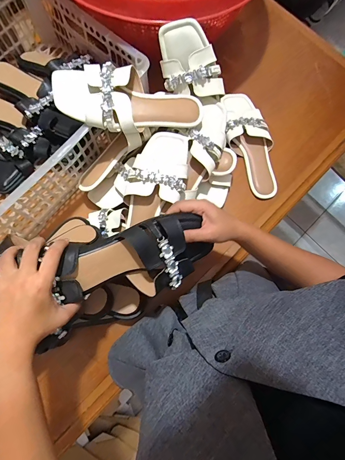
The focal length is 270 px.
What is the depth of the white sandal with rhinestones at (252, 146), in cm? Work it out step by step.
Endpoints: (224, 95), (274, 197)
Physical span ≈ 24.3 cm
Span in the image = √((274 - 224)² + (197 - 95)²) = 114 px
Depth = focal length × physical span / span in the image = 270 × 24.3 / 114 = 57.6 cm
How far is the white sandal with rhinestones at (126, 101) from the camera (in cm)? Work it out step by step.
Endpoints: (52, 76), (201, 118)
Physical span ≈ 25.9 cm
Span in the image = √((201 - 52)² + (118 - 76)²) = 155 px
Depth = focal length × physical span / span in the image = 270 × 25.9 / 155 = 45.1 cm
